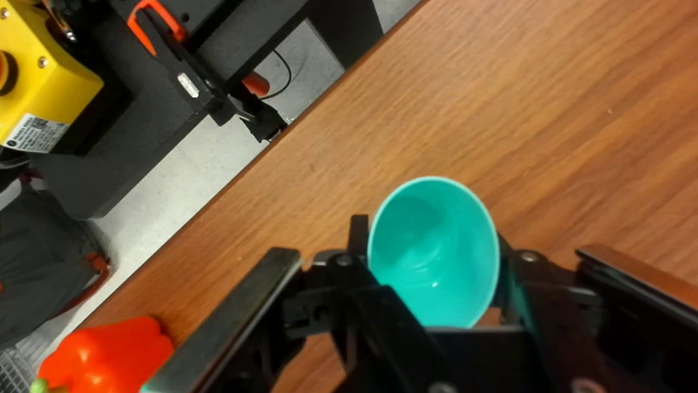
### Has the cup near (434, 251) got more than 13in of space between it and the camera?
no

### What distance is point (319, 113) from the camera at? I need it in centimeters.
approximately 23.7cm

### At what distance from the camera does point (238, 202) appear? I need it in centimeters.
approximately 24.4cm

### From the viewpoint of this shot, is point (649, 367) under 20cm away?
yes

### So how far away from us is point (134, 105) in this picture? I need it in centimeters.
approximately 30.8cm

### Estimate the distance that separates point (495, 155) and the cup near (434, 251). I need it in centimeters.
approximately 7.8cm

